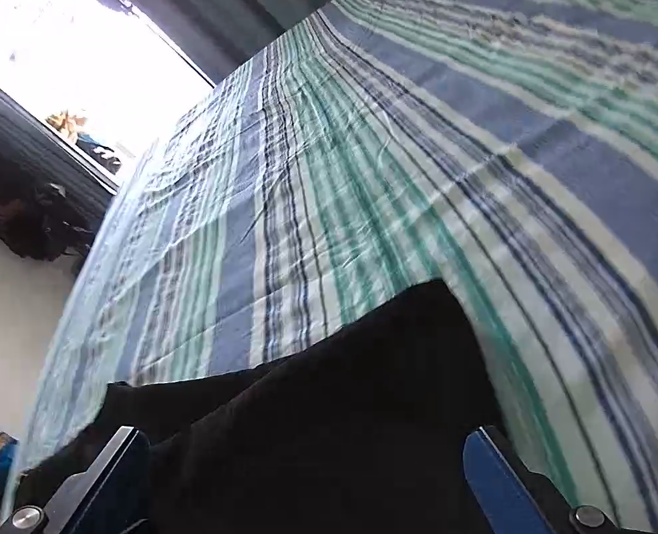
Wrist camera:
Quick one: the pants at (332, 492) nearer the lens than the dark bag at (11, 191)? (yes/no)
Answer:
Yes.
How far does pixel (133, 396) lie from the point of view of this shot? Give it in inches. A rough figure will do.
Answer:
I'd say 14 inches.
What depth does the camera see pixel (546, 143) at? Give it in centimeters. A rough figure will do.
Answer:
Depth: 28 centimeters.
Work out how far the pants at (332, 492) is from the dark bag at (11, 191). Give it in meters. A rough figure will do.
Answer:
Looks like 2.64 meters.
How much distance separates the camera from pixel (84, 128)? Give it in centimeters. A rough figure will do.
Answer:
The depth is 281 centimeters.
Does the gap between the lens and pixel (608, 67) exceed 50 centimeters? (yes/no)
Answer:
No.
